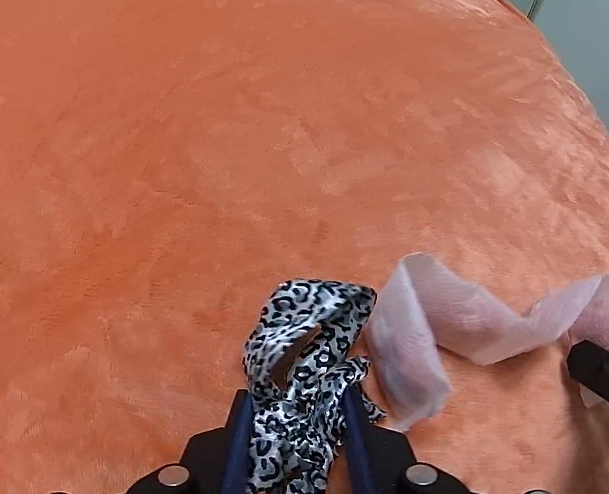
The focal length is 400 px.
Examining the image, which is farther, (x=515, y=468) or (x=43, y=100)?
(x=43, y=100)

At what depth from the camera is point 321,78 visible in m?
0.24

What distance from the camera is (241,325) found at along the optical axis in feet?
0.46

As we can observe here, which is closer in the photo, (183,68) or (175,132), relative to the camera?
(175,132)

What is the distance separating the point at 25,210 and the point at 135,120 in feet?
0.24

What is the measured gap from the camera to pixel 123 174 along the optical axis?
0.550 ft

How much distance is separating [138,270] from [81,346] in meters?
0.04

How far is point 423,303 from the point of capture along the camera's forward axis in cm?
13.1

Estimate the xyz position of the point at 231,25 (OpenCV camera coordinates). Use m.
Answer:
(-0.052, -0.165, 0.259)

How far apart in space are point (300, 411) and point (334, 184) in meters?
0.11

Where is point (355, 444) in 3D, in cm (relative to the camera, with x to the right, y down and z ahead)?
(1.3, 4.9, 9.0)

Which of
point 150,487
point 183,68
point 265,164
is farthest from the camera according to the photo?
point 183,68

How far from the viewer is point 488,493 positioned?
121 mm

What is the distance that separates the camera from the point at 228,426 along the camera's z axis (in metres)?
0.09

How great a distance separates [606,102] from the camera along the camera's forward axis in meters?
1.10

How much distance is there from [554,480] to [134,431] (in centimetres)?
17.2

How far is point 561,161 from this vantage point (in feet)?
0.83

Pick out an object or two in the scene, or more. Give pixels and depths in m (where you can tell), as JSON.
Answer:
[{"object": "orange blanket", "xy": [164, 133], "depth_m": 0.186}, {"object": "strip", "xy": [438, 335]}, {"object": "leopard-print ribbon", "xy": [295, 426], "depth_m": 0.106}]
